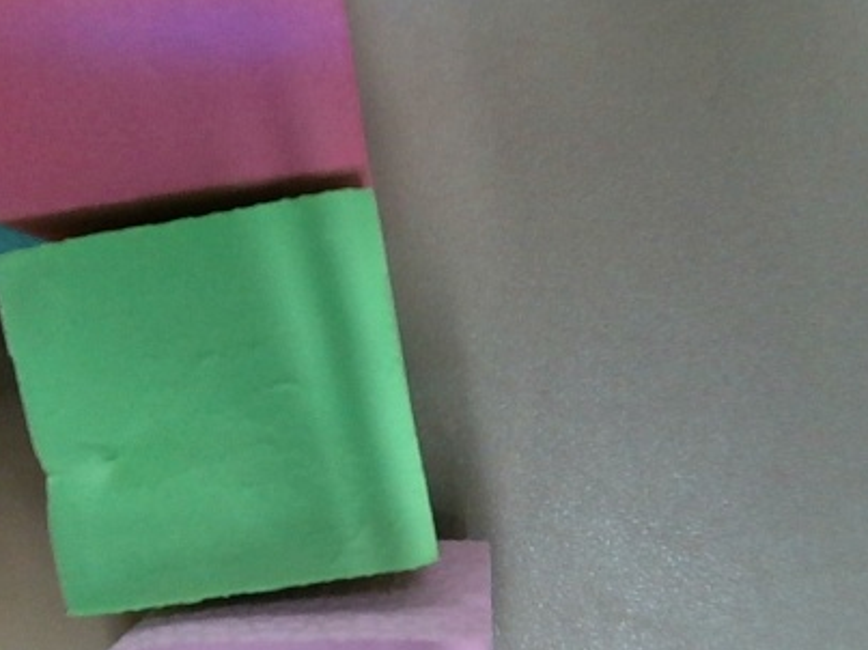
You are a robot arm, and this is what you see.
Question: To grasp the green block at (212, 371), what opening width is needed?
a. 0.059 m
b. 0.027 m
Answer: a

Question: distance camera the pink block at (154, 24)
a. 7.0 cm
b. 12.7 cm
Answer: b

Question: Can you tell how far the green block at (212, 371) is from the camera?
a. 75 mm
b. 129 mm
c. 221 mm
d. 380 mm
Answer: b

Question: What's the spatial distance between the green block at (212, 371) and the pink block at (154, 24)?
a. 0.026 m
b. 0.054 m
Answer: b

